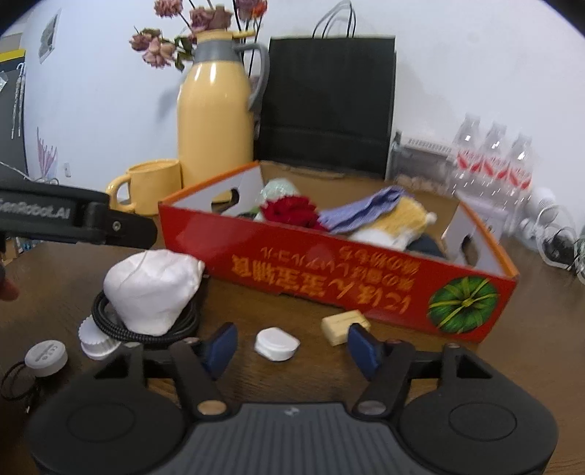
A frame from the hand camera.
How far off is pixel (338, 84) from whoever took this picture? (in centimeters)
The depth is 40.5 cm.

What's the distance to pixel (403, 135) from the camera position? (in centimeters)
I'd say 35.7 cm.

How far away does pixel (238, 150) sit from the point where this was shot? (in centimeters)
Its depth is about 42.3 cm.

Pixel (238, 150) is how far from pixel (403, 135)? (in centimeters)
Approximately 26.7 cm.

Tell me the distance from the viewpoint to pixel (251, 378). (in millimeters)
Looks like 165 mm.

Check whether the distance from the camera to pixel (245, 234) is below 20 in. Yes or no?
yes

